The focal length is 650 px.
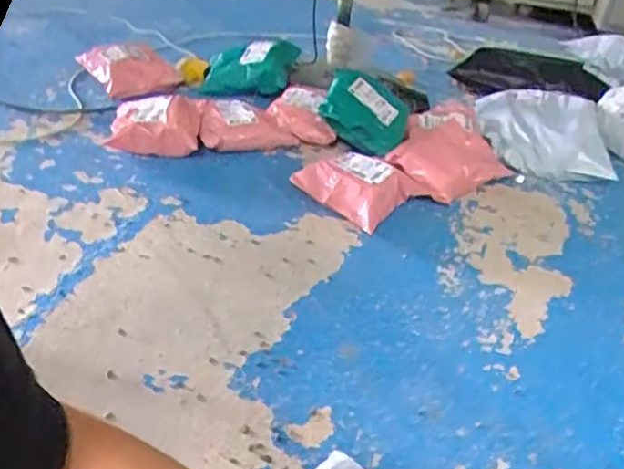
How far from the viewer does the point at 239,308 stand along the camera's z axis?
110.5cm

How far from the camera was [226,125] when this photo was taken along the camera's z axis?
1.498 m

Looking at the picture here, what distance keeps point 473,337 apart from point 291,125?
712 mm

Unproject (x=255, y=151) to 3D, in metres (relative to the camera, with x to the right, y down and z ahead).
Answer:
(-0.133, -0.194, 1.513)

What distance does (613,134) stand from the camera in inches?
65.84

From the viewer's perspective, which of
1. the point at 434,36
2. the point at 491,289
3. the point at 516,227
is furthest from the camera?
the point at 434,36

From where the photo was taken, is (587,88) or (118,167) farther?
(587,88)

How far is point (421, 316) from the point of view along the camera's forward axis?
1101 mm

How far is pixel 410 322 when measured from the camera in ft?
3.560

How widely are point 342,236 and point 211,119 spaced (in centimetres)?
45.1

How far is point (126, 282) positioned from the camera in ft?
3.742

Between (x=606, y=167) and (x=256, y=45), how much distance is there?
99.7cm

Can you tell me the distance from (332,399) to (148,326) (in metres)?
0.326

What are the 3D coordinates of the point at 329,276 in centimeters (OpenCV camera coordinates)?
(3.2, 7.8, 119.1)

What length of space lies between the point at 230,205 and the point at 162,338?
41.4cm

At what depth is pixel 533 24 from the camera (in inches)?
94.22

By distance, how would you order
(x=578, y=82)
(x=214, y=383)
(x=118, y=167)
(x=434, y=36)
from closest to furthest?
(x=214, y=383), (x=118, y=167), (x=578, y=82), (x=434, y=36)

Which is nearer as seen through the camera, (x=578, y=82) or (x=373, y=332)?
(x=373, y=332)

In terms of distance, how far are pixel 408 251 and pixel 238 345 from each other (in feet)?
1.310

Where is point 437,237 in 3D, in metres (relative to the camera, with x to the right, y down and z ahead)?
(0.256, 0.006, 1.315)

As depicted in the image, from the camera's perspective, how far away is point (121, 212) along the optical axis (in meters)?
1.301

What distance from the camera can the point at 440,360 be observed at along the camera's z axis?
1030mm

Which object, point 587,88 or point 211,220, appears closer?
point 211,220
